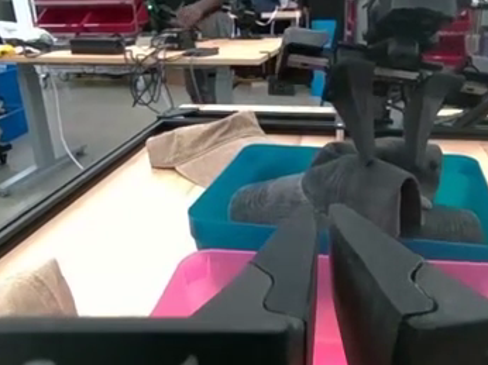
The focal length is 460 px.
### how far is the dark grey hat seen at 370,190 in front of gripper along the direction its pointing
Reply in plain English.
The dark grey hat seen at 370,190 is 22.1 centimeters ahead.

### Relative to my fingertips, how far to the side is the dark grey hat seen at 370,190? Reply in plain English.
Roughly 5.6 centimeters to the right.

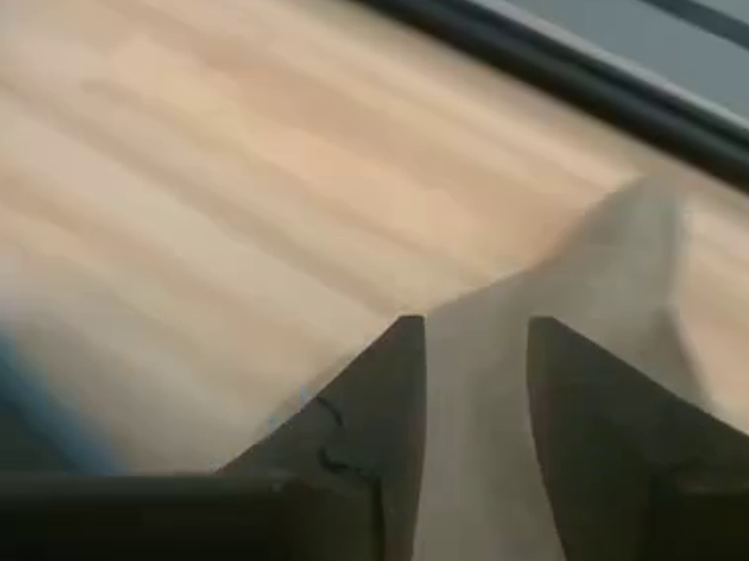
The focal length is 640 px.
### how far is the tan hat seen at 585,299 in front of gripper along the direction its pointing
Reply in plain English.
The tan hat seen at 585,299 is 15.8 centimeters ahead.

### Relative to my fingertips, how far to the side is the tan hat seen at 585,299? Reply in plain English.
Roughly 6.1 centimeters to the right.

